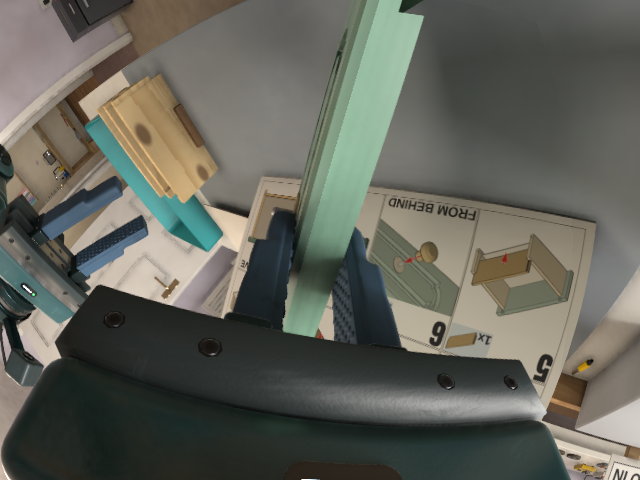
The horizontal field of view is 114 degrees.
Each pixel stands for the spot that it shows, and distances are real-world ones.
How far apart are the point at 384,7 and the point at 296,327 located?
13.3 cm

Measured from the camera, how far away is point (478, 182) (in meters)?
0.258

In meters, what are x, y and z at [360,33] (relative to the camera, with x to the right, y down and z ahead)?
(0.013, -0.065, 0.086)

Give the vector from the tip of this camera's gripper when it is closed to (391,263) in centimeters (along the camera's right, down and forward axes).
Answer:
(7.3, 2.4, 15.7)

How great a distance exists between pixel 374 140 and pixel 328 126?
0.016 m

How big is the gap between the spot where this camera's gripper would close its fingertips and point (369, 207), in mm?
197

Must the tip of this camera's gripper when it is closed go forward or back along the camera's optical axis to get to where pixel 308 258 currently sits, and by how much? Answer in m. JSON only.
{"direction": "back", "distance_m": 0.027}

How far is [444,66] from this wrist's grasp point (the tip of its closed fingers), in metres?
0.160

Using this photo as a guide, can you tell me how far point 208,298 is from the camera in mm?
2707

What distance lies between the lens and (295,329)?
0.145 metres

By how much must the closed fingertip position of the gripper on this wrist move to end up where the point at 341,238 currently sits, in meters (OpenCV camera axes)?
(0.011, 0.001, -0.032)

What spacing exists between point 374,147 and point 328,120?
0.059 feet

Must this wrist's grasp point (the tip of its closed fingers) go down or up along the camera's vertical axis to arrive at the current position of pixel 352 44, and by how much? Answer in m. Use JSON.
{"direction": "up", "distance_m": 0.061}

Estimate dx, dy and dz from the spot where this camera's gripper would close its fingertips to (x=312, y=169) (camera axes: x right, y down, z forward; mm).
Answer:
(0, -24, -37)

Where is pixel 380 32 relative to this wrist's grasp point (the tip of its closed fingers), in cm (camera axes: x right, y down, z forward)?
(2.2, -6.3, -6.8)

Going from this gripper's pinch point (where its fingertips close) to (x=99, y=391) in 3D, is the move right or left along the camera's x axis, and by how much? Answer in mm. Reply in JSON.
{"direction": "left", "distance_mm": 33}

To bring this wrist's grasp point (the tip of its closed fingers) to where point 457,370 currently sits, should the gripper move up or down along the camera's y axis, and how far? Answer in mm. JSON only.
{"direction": "down", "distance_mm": 32}

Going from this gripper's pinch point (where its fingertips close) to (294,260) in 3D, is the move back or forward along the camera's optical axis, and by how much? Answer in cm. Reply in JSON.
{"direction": "back", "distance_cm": 2.5}

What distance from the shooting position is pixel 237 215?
605mm

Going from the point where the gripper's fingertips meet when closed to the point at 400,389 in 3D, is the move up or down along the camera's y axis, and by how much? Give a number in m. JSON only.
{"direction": "down", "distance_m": 0.032}
